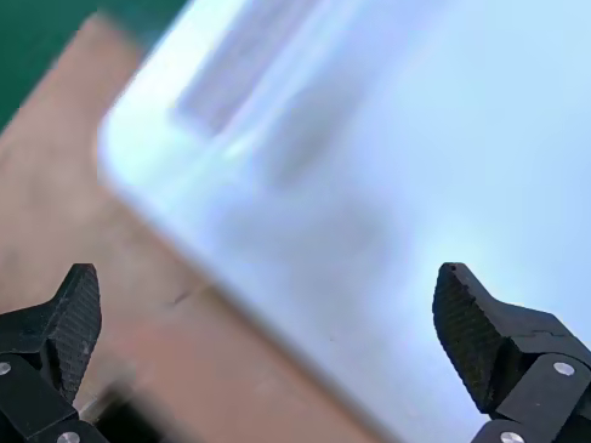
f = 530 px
what depth is the point at (106, 51) at
Answer in centimetres.
From where the picture was taken, the point at (106, 51) is about 79.6 cm away.
Calculate the distance from the point at (30, 285) to the point at (37, 170). Answer in centimetres.
Measured point to point, the point at (30, 285) and the point at (37, 170) are 18.6 cm apart.
What is the depth value of the point at (37, 170)? Answer in centimetres.
In this image, the depth of the point at (37, 170) is roughly 79.4 cm.
Let me know the depth of the point at (29, 220). Answer in centimetres.
From the viewpoint of this photo, the point at (29, 220) is 79.7 cm away.
How far away does the point at (81, 121) sit from the point where this was shot? Answer in centimetres.
The point at (81, 121) appears at a camera distance of 79.0 cm.
